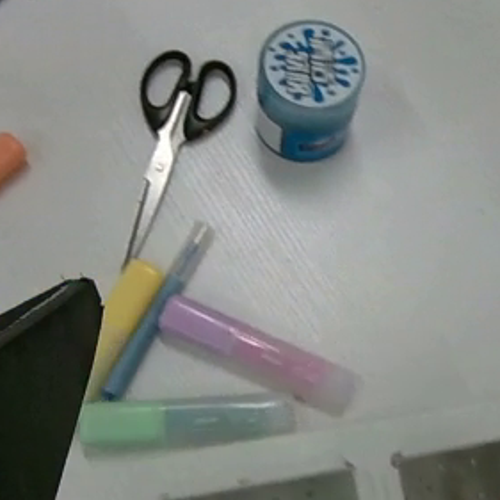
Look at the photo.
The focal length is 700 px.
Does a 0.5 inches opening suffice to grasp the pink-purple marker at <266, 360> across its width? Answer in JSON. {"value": false}
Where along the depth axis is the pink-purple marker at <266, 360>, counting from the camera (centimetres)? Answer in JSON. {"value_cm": 40.1}
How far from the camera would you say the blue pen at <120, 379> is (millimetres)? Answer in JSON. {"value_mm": 395}
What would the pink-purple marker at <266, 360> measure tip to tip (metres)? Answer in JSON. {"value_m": 0.120}
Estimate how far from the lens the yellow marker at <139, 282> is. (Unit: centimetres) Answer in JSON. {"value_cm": 40.8}
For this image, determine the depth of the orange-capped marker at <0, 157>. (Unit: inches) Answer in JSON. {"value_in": 17.0}
